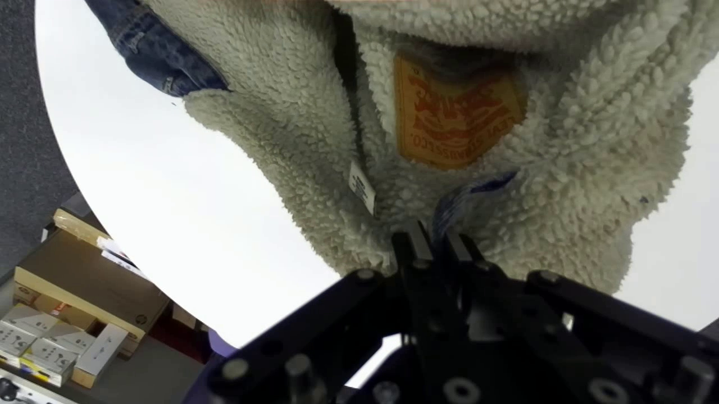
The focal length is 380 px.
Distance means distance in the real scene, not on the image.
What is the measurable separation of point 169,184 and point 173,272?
10.65 inches

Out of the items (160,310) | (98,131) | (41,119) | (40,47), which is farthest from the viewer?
(160,310)

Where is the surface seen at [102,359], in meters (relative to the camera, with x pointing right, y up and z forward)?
(-1.134, -0.716, 1.736)

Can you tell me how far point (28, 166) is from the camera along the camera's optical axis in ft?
6.121

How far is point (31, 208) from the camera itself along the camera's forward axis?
2.067 metres

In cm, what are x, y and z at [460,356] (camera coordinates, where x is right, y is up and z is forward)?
(2.3, -3.3, 8.2)

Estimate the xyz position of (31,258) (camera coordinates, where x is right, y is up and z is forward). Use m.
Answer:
(-1.452, -0.259, 1.732)

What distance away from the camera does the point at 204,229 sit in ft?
2.521

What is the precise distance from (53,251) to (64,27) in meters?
1.655

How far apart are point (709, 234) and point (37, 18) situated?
3.435 feet

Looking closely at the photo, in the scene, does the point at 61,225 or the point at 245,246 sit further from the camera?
the point at 61,225

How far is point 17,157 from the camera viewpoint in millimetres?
1841

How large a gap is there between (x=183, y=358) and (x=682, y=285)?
2348 millimetres

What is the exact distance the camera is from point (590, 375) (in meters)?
0.074

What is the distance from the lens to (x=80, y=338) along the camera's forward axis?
1.745m

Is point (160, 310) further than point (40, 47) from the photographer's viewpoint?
Yes

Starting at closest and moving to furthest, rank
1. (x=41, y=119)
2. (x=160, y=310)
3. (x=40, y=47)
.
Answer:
(x=40, y=47)
(x=41, y=119)
(x=160, y=310)

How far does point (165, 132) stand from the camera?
25.39 inches

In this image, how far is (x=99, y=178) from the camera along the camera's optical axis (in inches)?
29.23

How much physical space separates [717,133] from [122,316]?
2.128 m

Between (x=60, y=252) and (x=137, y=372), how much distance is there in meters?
0.734

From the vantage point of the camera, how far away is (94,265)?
186.2cm

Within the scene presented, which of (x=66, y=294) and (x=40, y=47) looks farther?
(x=66, y=294)
